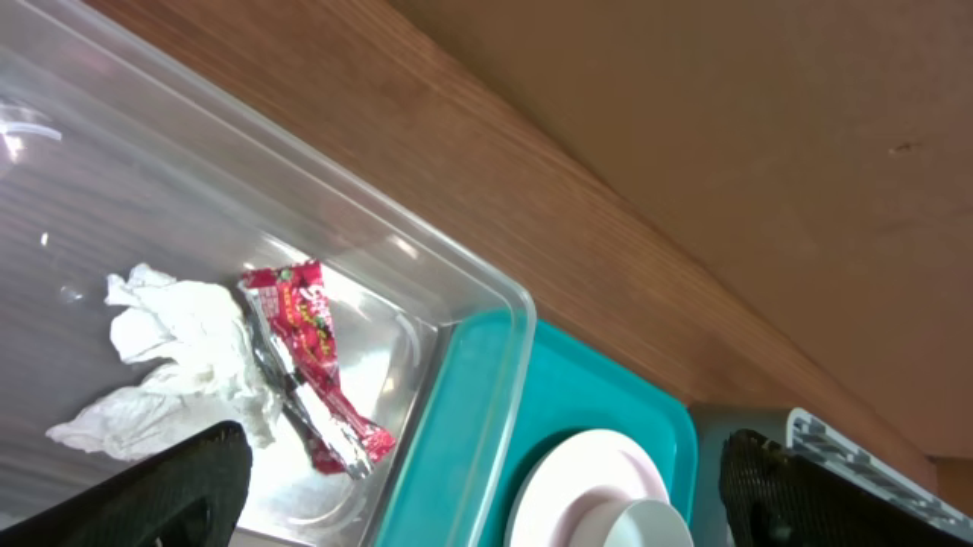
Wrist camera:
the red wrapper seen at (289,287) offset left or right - 0.12 m to the left
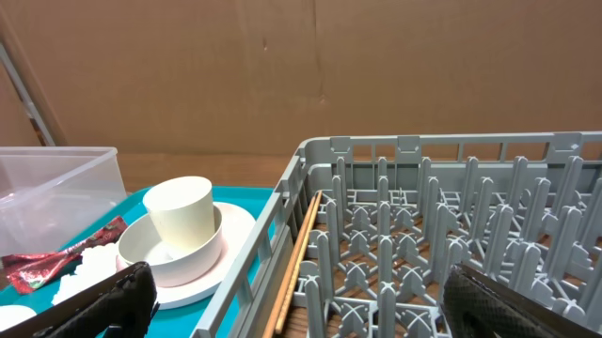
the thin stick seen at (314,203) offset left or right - 0.02 m to the right
